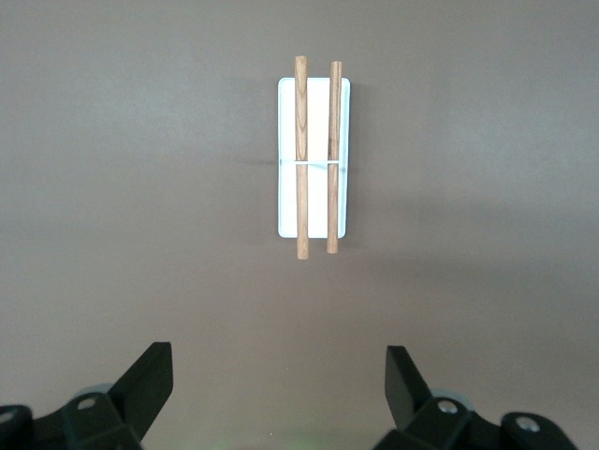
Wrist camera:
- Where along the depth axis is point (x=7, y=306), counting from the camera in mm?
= 616
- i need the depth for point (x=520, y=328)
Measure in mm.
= 612
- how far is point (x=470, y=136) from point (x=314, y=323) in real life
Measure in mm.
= 389
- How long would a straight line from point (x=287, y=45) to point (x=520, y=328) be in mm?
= 594
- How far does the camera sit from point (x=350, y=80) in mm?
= 539
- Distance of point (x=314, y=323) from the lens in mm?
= 616
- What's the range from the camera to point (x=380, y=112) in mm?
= 547
